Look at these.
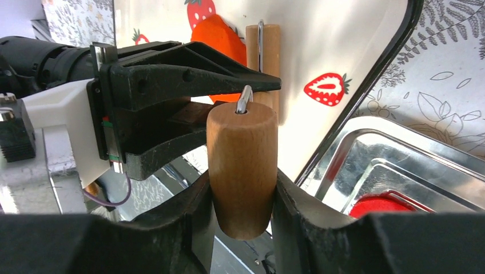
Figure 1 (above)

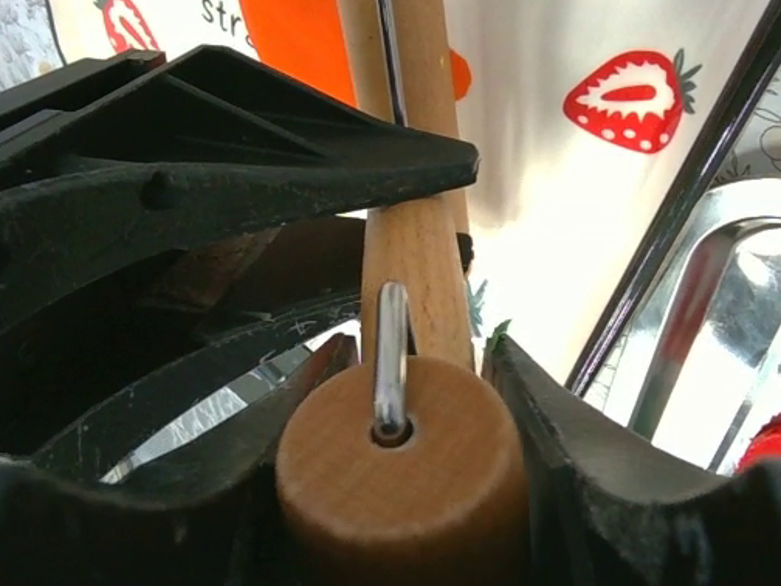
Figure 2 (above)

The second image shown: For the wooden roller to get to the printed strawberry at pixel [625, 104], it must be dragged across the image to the right.
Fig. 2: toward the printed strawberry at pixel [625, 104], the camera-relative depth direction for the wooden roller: farther
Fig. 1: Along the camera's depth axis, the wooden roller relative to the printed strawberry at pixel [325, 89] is closer.
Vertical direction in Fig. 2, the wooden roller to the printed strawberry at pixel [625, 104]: up.
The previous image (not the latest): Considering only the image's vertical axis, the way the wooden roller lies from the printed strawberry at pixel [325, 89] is down.
